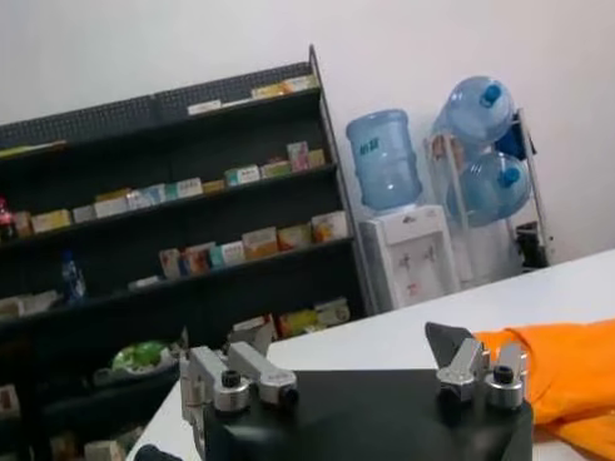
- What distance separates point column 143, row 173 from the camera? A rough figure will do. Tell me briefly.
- About 1.9 metres.
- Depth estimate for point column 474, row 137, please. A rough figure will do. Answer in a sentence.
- Its depth is about 1.6 metres.
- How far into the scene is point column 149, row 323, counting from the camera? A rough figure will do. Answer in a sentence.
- It's about 1.9 metres away.
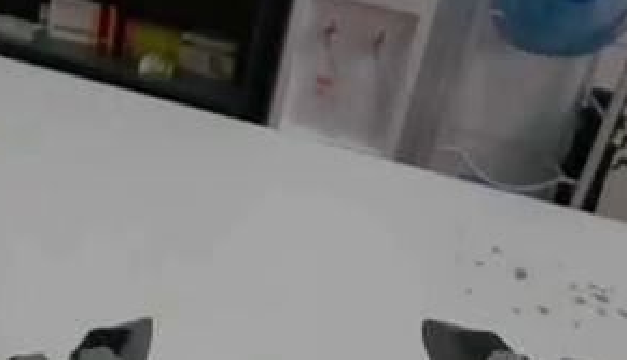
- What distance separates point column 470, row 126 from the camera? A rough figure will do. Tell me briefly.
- About 2.0 metres.
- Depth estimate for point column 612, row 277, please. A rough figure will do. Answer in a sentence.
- Its depth is about 0.5 metres.
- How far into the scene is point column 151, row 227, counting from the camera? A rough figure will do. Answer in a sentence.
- It's about 0.4 metres away.
